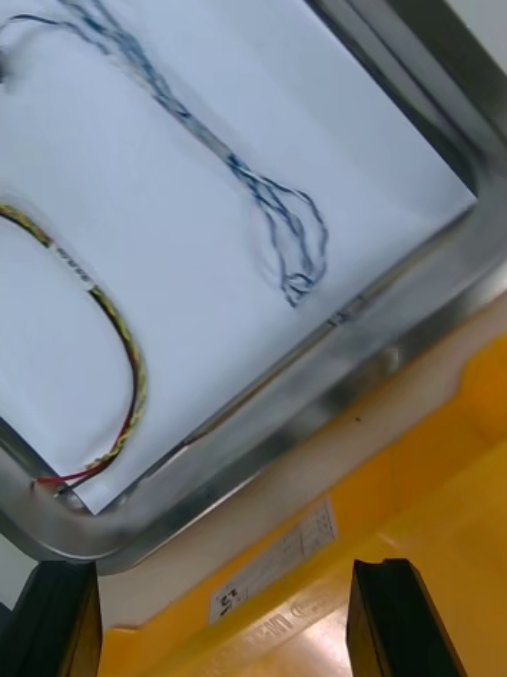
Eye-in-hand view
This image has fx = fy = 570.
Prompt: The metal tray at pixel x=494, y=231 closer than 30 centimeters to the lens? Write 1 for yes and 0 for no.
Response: 1

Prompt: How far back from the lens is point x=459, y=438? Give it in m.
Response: ~0.21 meters.

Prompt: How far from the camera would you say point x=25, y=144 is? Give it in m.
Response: ~0.21 meters.

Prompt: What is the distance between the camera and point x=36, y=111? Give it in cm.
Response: ~20 centimeters.

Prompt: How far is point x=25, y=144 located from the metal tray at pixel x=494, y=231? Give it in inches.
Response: ~7 inches.

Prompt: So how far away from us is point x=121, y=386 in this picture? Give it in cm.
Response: ~24 centimeters.

